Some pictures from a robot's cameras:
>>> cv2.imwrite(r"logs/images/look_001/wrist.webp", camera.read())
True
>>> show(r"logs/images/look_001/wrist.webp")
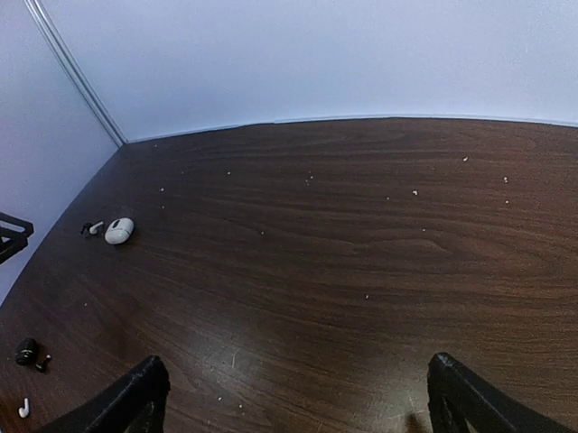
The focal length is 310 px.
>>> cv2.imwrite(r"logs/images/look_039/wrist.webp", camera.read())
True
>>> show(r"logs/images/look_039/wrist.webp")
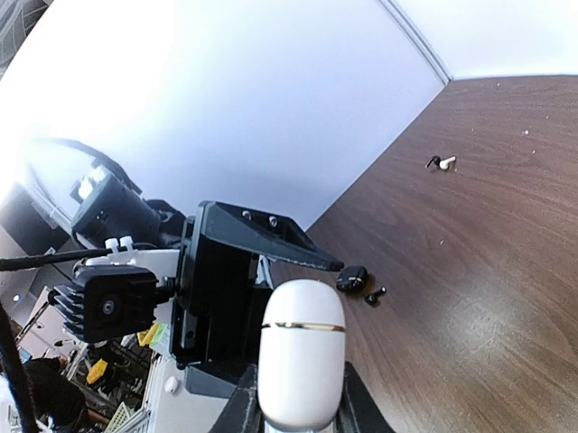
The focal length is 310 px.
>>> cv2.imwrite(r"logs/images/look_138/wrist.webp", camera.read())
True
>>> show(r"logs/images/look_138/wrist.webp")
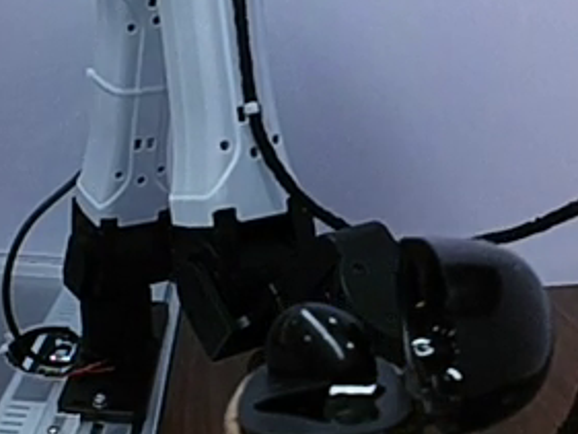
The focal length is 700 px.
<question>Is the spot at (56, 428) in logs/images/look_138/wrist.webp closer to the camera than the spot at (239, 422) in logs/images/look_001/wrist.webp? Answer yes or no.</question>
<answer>No</answer>
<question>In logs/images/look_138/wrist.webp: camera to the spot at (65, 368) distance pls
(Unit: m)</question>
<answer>0.562 metres</answer>
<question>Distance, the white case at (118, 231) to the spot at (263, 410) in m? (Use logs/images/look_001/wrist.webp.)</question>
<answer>0.352 metres</answer>
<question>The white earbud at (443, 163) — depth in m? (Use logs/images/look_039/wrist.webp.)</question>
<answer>0.489 metres</answer>
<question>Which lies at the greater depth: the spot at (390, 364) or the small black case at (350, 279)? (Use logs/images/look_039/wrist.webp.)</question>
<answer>The small black case at (350, 279)</answer>
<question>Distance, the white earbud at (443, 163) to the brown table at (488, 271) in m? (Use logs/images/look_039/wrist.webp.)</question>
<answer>0.244 metres</answer>
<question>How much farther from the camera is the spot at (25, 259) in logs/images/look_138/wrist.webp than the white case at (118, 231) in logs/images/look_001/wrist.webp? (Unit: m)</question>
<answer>0.345 metres</answer>
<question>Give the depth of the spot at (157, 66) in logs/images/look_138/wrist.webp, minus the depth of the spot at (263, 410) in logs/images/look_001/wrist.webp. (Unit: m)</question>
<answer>0.243 metres</answer>
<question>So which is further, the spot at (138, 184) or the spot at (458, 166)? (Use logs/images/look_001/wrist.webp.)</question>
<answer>The spot at (138, 184)</answer>
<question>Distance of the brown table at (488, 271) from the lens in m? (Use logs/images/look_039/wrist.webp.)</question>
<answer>0.304 metres</answer>
